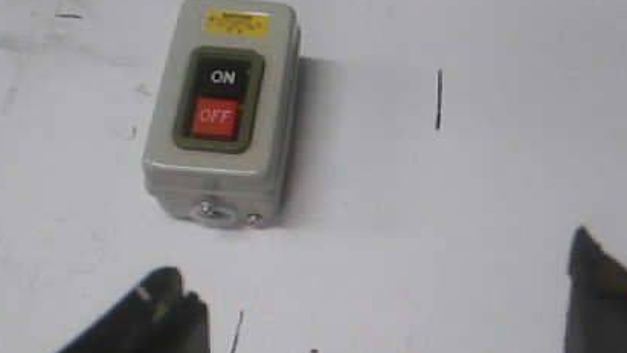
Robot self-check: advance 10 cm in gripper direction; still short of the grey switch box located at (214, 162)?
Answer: yes
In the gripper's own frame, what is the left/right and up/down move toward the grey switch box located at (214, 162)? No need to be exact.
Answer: 7 cm to the left, 6 cm down
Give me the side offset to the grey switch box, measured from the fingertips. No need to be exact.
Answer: 7 cm to the left
